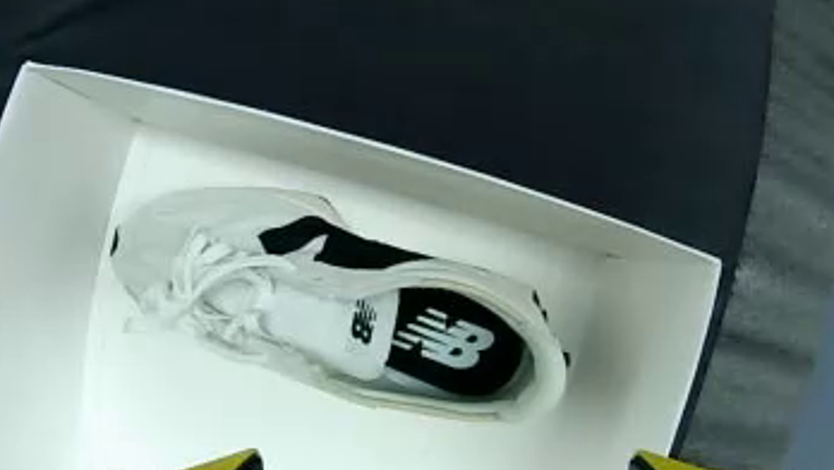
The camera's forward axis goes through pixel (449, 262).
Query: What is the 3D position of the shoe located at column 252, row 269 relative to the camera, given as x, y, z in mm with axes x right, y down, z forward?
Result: (-105, 1, 258)
